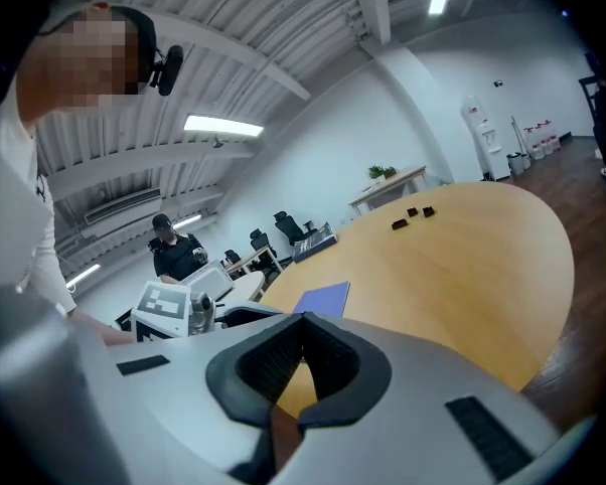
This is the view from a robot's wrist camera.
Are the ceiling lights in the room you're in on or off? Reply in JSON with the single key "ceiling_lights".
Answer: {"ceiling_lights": "on"}
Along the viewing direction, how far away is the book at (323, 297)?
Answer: 1.3 ft
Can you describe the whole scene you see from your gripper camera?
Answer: I'm looking over a wooden table with rounded edges in a large white-walled room with a beamed ceiling and strip lights. A flat purple-blue item and some small black objects are on the table, and my dark gripper jaws are in the foreground. One person stands close by on the left and another, wearing a dark cap and dark top, is further back near some office chairs and desks.
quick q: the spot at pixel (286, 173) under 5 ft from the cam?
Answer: No
